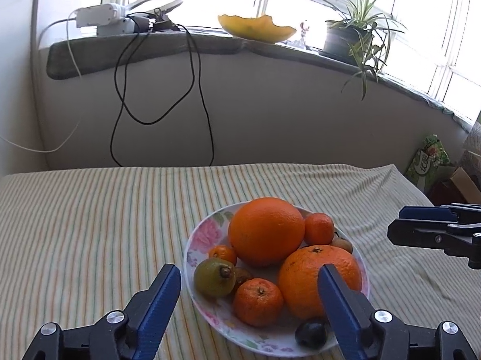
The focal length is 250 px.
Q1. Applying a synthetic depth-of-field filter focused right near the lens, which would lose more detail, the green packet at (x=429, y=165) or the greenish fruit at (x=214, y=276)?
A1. the green packet

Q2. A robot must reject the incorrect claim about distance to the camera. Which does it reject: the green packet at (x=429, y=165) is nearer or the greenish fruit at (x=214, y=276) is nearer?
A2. the green packet is nearer

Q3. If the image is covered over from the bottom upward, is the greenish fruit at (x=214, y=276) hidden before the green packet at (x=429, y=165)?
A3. yes

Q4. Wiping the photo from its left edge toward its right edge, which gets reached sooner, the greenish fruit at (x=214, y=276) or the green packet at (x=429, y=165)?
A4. the greenish fruit

